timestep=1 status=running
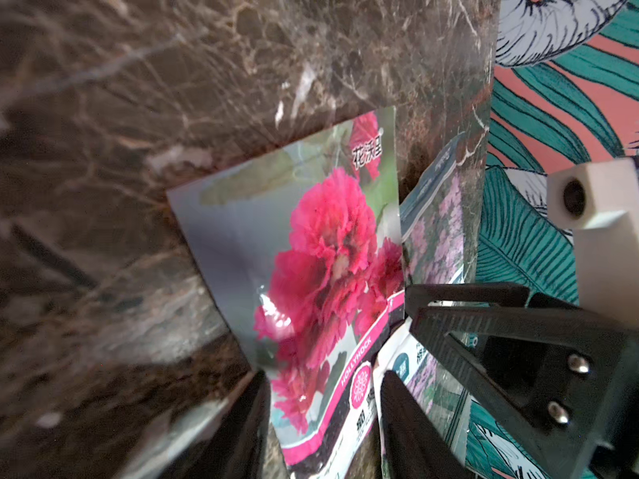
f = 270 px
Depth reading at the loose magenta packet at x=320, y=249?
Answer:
approximately 10.4cm
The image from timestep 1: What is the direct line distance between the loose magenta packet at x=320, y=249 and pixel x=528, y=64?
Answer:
approximately 46.8cm
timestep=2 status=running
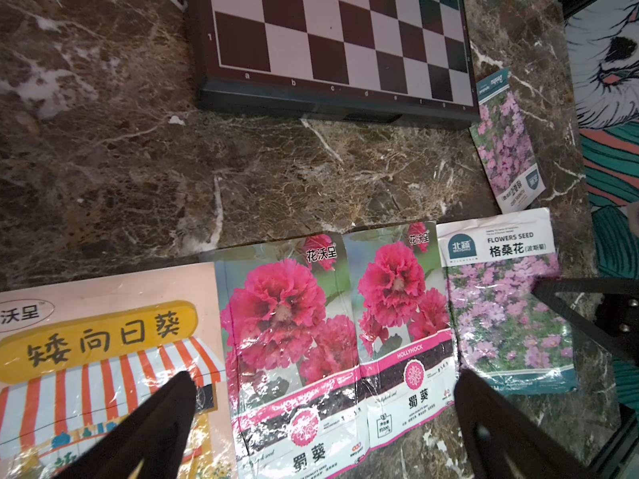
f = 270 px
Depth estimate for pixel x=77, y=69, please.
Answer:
approximately 15.3cm
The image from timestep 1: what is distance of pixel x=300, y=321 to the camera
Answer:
approximately 10.1cm
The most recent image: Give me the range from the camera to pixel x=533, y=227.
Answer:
approximately 25.4cm
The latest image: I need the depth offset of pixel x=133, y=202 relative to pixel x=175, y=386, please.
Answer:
approximately 7.5cm
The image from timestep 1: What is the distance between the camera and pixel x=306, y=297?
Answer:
approximately 10.1cm
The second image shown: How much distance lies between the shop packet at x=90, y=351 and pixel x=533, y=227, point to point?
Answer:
approximately 35.1cm
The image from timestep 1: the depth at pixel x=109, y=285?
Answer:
approximately 5.9cm
